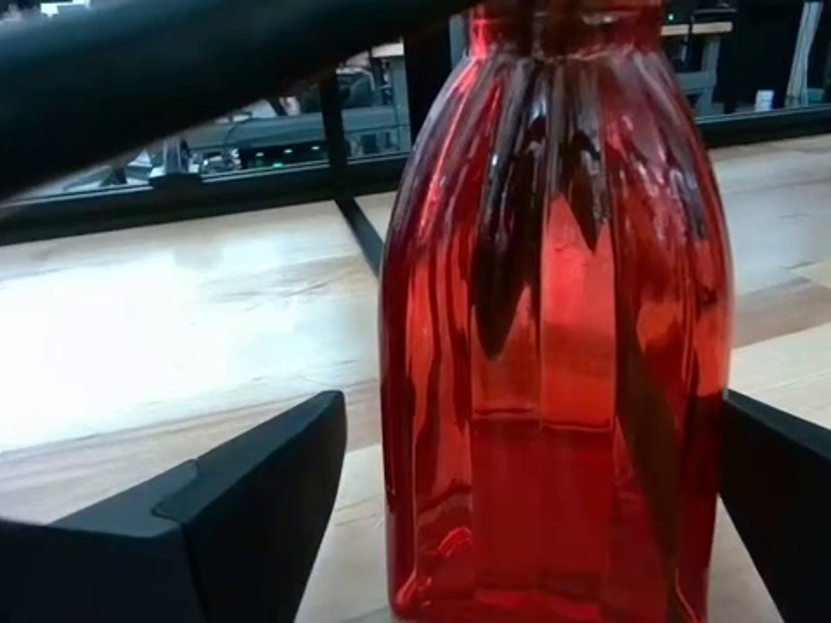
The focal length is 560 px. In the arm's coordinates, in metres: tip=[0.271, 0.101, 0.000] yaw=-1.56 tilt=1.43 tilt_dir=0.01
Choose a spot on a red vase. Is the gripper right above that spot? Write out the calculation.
Red vase: at (554, 282)
Where the gripper would land: (522, 500)
Gap right in the image ≈ 0.001 m
Gap up in the image ≈ -0.021 m (measured in the arm's xy plane; from this camera angle, the point appears above the landing spot)
Image right, in the arm's axes = (cos(yaw), sin(yaw)) = (cos(-1.56), sin(-1.56)) = (0.011, -1.000)
Image up, in the arm's axes = (-sin(yaw), cos(yaw)) = (1.000, 0.011)
Move = gap right × image right + gap up × image up = 0.001 × (0.011, -1.000) + (-0.021) × (1.000, 0.011) = (-0.021, -0.001) m
New position = tip + move = (0.271, 0.101) + (-0.021, -0.001) = (0.250, 0.100) m
Length of the move = √((-0.021)² + (-0.001)²) = 0.021 m
Lined up (within 0.02 m)? 0.021 ≥ 0.02, so no
